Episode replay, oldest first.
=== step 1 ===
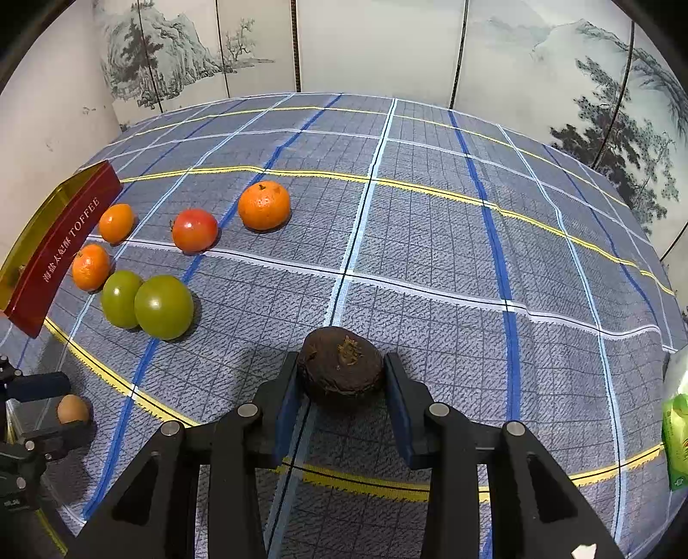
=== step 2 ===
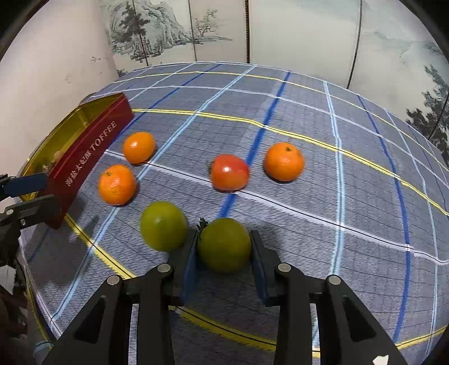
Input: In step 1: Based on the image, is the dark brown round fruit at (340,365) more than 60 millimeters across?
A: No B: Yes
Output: A
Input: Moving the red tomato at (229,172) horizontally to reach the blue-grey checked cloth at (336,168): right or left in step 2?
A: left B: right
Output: B
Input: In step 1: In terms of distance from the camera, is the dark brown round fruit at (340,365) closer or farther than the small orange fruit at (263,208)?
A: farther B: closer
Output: B
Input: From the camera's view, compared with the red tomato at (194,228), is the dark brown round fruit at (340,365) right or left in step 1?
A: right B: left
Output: A
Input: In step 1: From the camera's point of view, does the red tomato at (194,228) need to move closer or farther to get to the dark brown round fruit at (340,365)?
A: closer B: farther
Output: A
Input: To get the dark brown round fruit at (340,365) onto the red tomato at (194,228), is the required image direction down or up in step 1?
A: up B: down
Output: A
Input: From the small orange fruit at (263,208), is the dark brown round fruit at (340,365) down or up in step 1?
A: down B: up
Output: A
